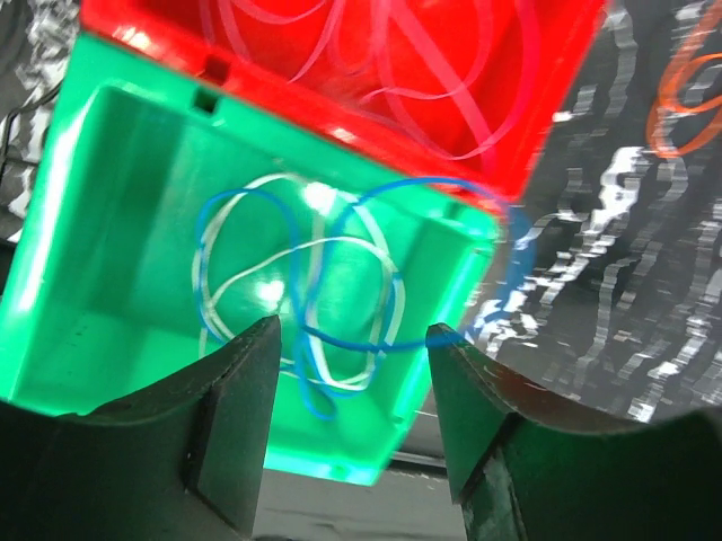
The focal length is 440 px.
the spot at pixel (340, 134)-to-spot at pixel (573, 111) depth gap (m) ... 0.111
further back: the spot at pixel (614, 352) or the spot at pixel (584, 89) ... spot at pixel (614, 352)
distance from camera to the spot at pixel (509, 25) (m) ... 0.217
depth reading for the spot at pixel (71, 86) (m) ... 0.115
